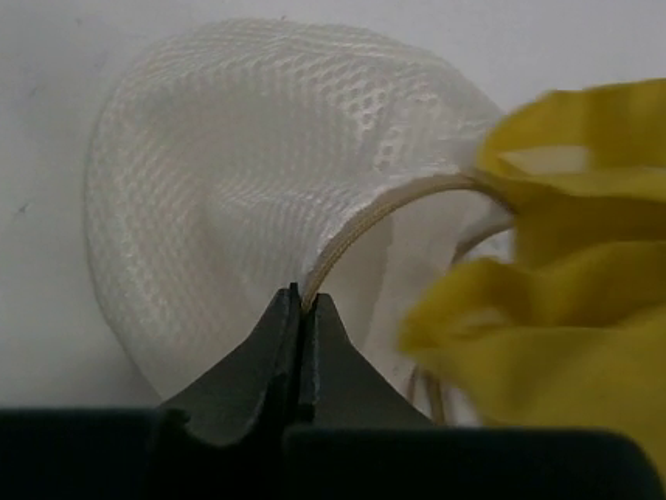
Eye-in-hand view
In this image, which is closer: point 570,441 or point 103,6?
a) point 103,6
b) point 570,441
b) point 570,441

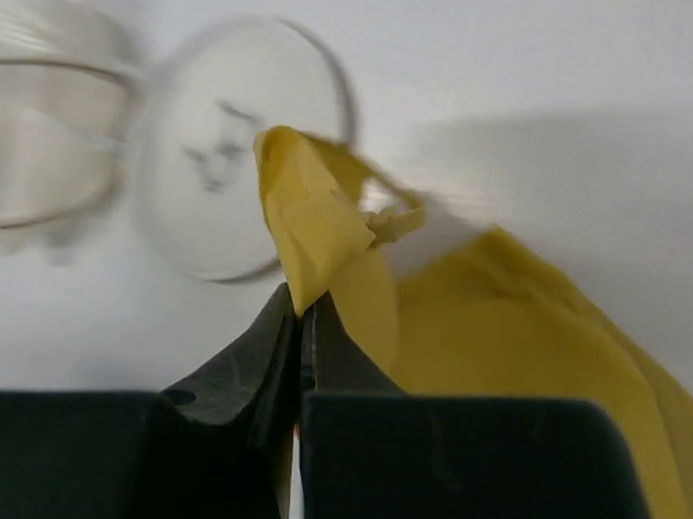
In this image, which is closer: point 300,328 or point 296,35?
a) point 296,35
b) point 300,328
b) point 300,328

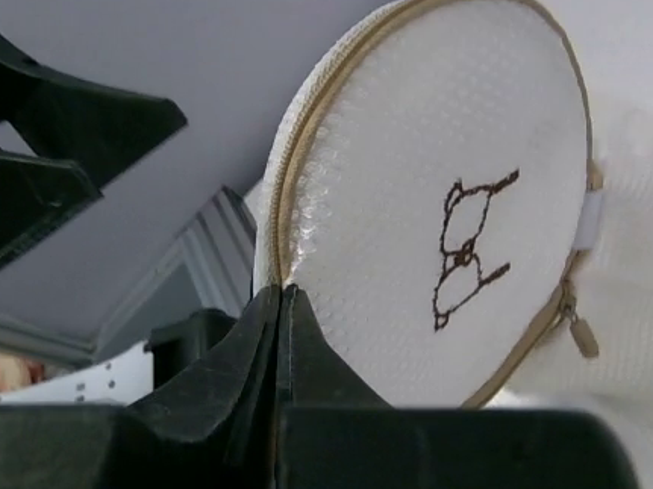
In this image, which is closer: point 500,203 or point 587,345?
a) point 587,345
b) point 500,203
b) point 500,203

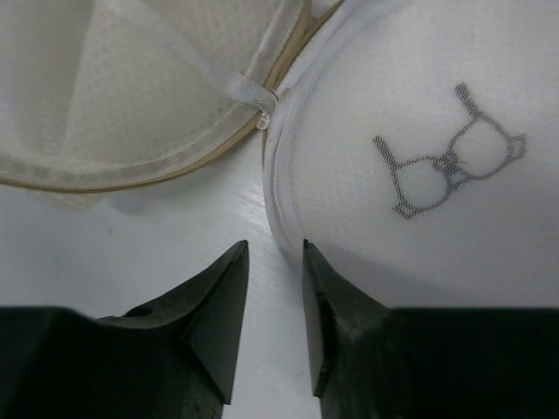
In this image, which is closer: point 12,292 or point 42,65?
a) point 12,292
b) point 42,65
b) point 42,65

